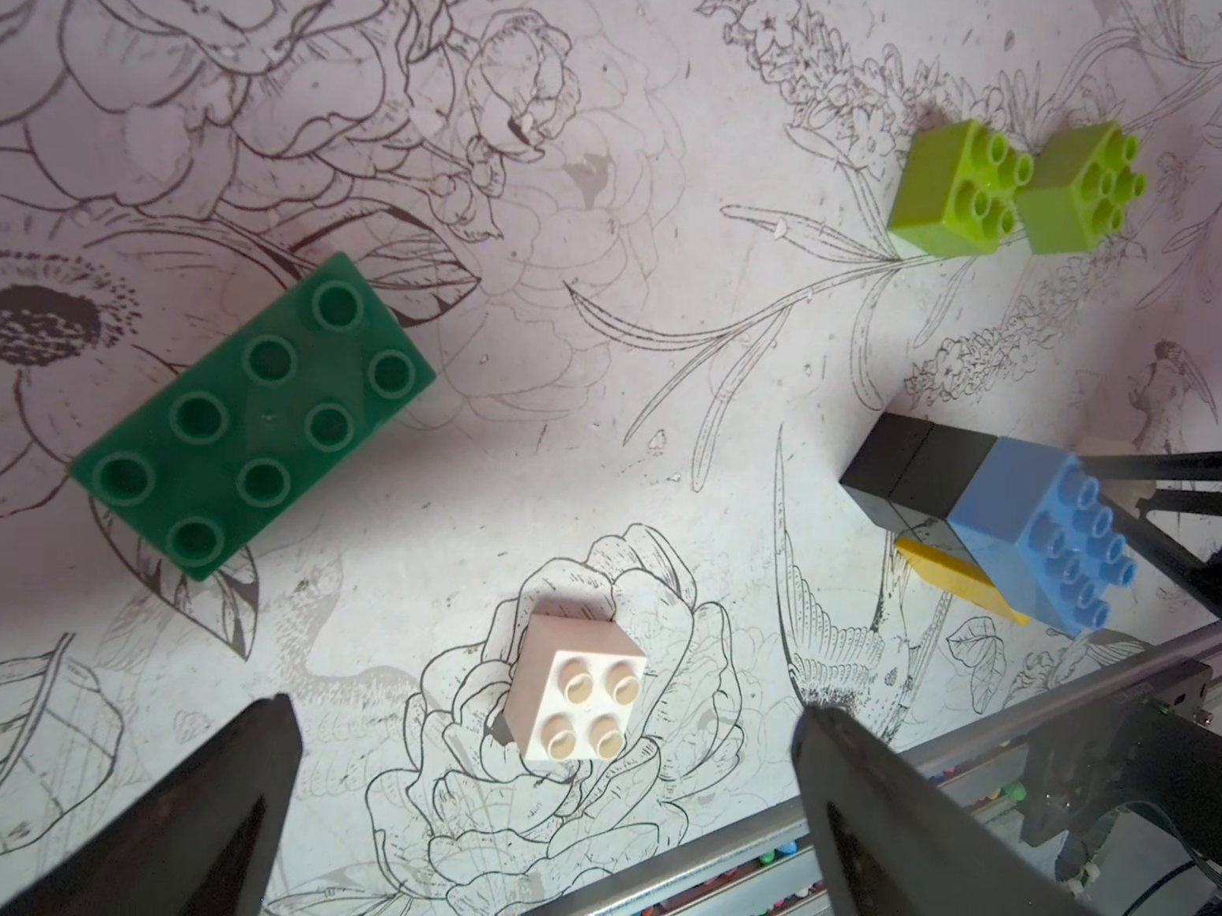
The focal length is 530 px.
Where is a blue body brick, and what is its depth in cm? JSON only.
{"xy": [1030, 522], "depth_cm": 15.4}
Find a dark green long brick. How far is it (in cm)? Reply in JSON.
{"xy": [202, 466], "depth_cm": 10.2}
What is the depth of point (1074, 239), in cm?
20.6
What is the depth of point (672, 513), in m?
0.17
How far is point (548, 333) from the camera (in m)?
0.15
